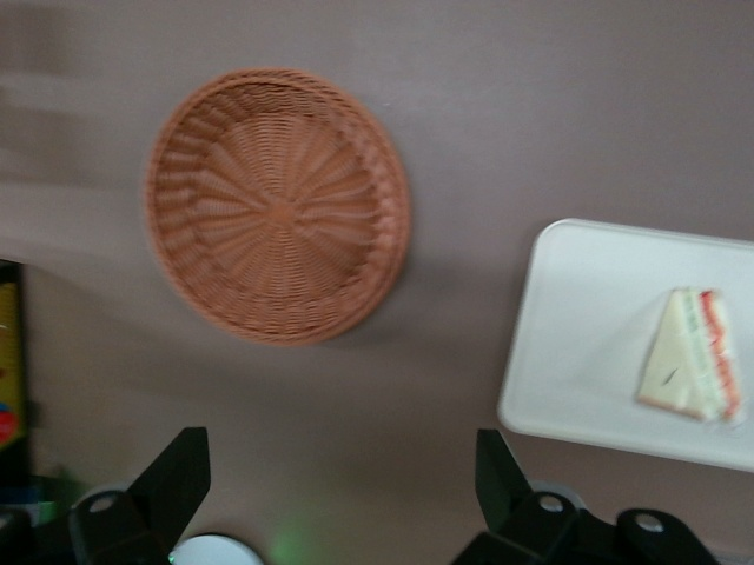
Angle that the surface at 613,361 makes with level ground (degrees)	0
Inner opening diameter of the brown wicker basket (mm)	274
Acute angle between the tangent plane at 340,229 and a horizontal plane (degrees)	3
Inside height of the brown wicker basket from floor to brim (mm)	49
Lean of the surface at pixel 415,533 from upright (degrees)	90
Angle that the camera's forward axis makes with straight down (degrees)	15
